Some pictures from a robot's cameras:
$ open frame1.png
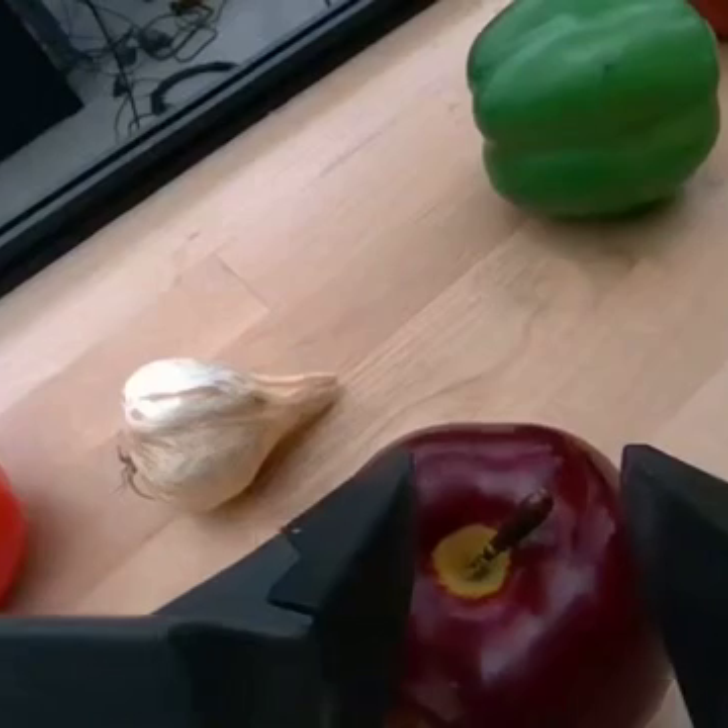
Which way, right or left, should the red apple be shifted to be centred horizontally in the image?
left
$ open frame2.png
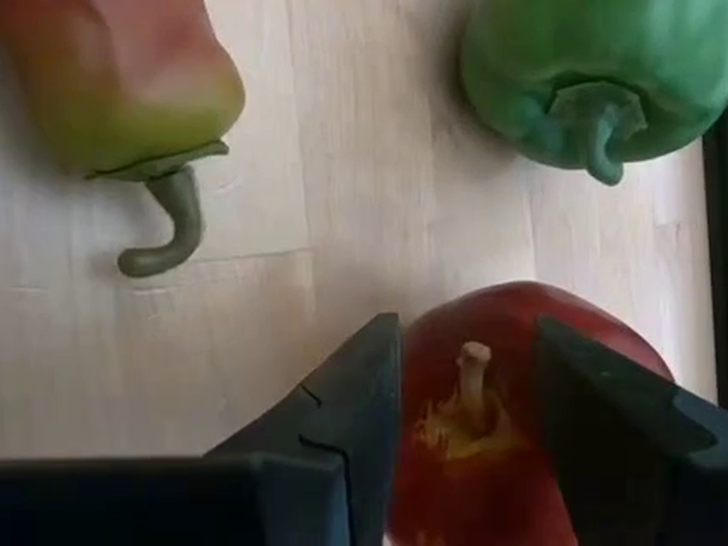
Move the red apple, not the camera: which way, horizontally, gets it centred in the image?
left
